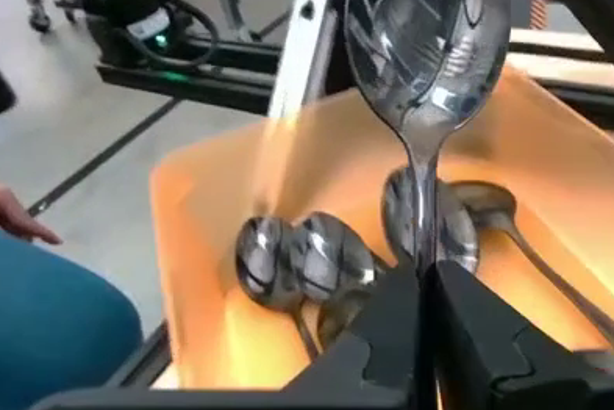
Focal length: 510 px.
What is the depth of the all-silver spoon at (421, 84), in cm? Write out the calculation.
Physical size ≈ 2.9 cm
Opposite edges: (358, 84), (494, 84)
Size in pixels = 494 - 358 = 136 px
Depth = focal length * physical size / size in pixels = 510 * 2.9 / 136 = 10.9 cm
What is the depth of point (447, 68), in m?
0.106
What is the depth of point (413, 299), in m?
0.084
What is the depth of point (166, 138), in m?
1.817
